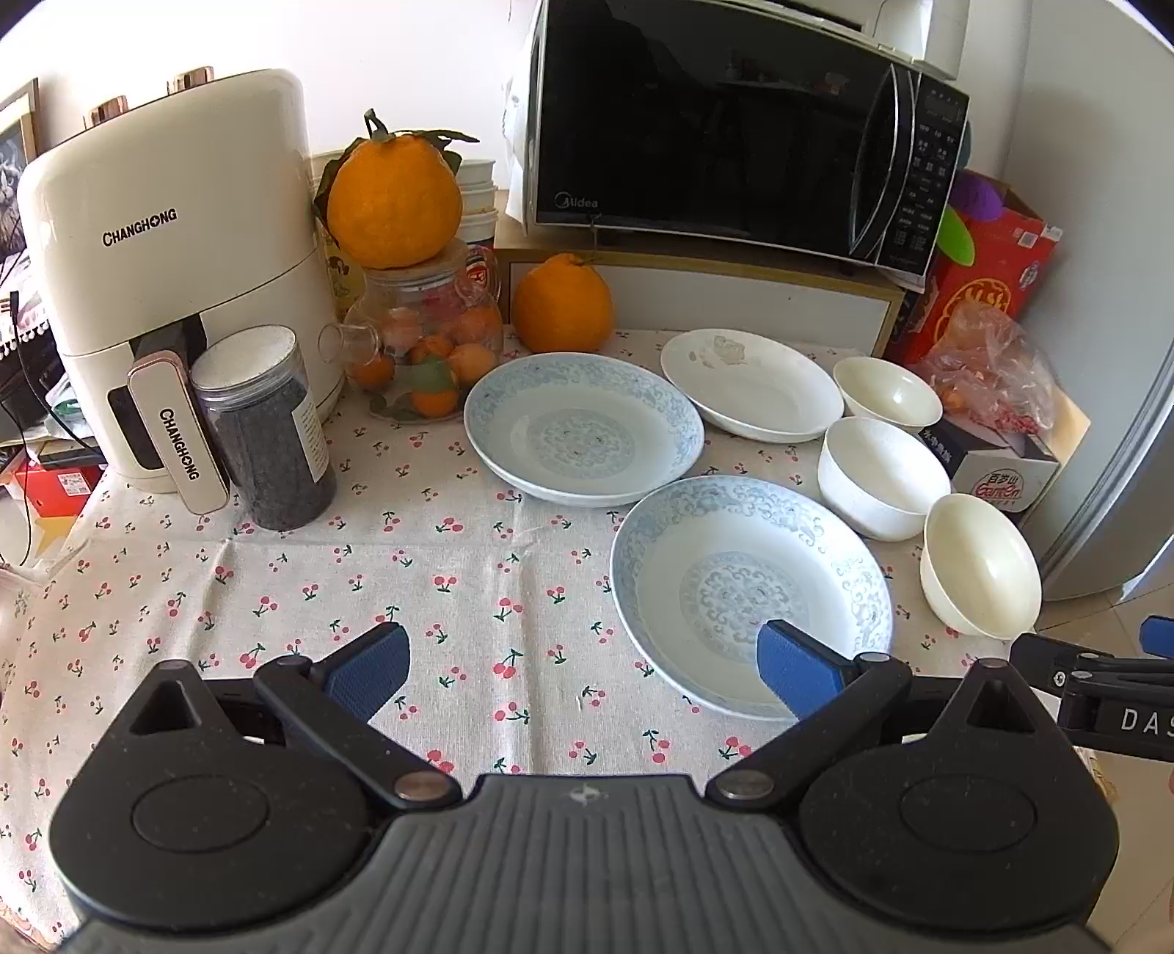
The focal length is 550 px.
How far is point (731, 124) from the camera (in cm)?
40.5
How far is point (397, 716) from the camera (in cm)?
25.5
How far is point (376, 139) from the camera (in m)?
0.290
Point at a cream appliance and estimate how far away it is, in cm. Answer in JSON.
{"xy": [169, 223], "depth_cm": 22.6}
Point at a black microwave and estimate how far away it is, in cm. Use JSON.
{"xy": [743, 120], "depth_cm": 40.2}
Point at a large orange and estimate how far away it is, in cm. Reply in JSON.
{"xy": [560, 310], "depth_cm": 46.5}
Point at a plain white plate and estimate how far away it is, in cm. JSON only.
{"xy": [752, 385], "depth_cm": 51.2}
